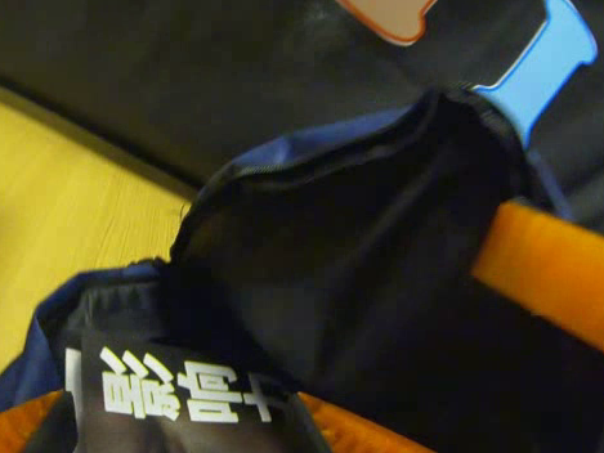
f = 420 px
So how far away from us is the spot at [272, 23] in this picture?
13.4 in, roughly.
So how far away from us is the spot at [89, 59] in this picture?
12.8 in, roughly.
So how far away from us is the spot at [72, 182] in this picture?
15.8 in, roughly.
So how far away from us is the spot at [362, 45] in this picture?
14.9 in, roughly.
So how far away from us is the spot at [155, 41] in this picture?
12.8 in, roughly.
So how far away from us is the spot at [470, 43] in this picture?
15.8 in, roughly.
